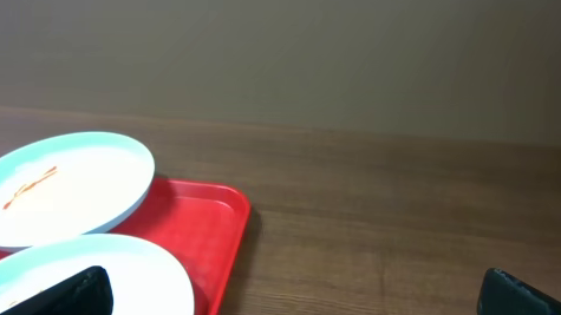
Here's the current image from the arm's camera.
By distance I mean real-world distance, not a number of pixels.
range pixel 482,78 to pixel 200,72	418mm
range pixel 500,110 to pixel 424,43	158mm
range pixel 463,37 to pixel 506,38	57mm
